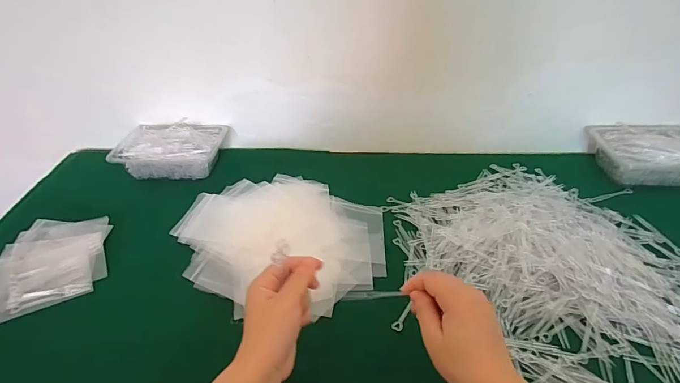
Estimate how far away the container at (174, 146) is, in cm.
73.0
